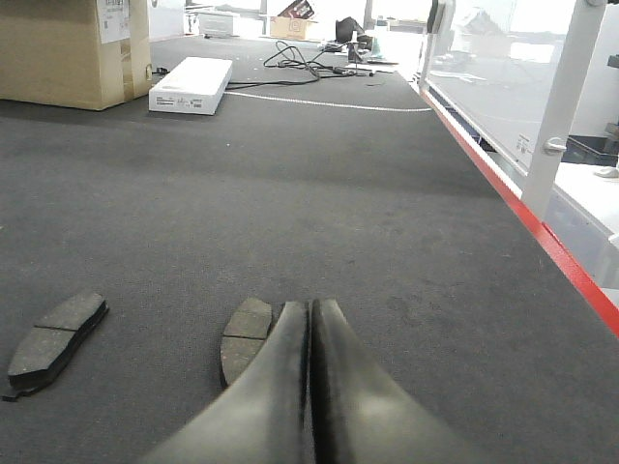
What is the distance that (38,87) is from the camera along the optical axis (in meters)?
1.002

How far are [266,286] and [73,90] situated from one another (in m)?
0.774

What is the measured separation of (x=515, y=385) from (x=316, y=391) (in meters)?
0.322

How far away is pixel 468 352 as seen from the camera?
0.392 metres

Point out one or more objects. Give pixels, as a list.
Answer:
- metal-framed glass panel (572, 87)

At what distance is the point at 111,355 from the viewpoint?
35.6cm

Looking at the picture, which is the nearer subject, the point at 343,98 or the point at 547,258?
the point at 547,258

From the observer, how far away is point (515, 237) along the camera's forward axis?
60.5cm

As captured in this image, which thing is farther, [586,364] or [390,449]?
[586,364]

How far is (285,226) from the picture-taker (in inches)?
22.77

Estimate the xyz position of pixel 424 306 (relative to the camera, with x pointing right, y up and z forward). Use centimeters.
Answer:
(10.7, -8.4, 44.6)

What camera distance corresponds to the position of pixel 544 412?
0.340 m

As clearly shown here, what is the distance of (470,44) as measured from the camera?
1242mm

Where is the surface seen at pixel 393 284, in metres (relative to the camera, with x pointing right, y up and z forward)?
(0.084, -0.068, 0.477)

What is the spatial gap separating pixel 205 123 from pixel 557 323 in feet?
2.542

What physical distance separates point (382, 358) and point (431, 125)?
34.60 inches

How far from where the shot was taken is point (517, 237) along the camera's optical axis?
1.987 ft

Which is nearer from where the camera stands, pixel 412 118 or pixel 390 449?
pixel 390 449
